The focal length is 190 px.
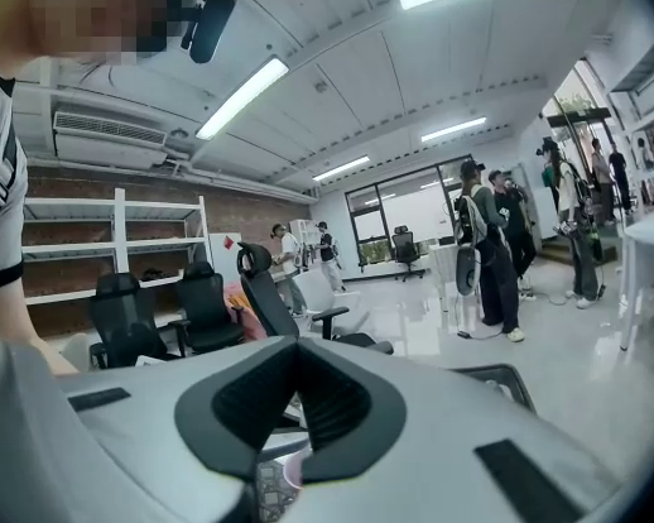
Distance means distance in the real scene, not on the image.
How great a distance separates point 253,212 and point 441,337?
3.137 meters

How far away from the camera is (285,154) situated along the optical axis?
272.0 cm

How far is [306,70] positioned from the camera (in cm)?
123.3

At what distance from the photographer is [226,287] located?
1.983 meters

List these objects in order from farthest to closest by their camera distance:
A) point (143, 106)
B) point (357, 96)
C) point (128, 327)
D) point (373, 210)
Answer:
1. point (373, 210)
2. point (357, 96)
3. point (143, 106)
4. point (128, 327)

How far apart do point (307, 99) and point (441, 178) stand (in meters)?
2.928

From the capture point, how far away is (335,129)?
7.666 ft

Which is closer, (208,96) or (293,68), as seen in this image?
(293,68)

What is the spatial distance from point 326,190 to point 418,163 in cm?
206.1

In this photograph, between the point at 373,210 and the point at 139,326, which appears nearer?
the point at 139,326

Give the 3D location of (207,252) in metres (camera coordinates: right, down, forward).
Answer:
(-1.347, -0.084, 1.896)

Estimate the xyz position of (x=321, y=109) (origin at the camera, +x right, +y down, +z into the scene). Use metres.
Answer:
(-0.013, -1.795, 1.847)

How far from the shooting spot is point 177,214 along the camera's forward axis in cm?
173.4

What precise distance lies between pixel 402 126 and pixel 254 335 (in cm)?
319.8

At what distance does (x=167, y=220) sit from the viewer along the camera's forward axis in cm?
178.7

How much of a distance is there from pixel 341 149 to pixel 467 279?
2.449 meters

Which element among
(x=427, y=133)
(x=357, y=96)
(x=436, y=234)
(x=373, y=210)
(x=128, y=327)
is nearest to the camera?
(x=128, y=327)

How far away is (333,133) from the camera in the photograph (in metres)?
2.425

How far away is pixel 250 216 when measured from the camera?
9.824 ft

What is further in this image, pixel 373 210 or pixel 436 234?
pixel 373 210

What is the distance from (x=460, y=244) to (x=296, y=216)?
3239 millimetres

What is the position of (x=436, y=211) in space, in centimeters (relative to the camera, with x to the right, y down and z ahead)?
(213.8, -91.1, 342.9)

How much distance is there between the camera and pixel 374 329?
2144 millimetres
